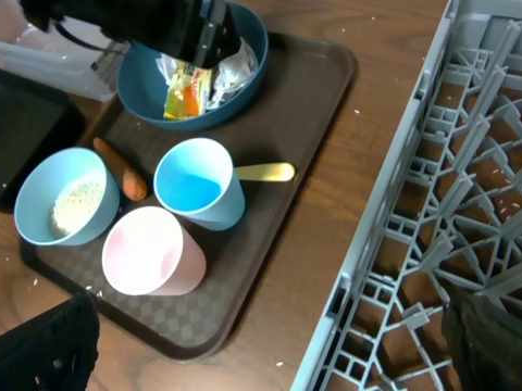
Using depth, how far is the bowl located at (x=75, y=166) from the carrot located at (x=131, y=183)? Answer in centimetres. That's roughly 8.2 cm.
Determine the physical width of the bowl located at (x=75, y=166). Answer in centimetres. 11.9 cm
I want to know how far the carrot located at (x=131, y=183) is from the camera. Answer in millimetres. I'd say 413 mm.
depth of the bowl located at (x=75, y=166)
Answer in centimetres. About 43.3 cm from the camera.
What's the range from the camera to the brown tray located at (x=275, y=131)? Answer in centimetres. Close to 42.9 cm.
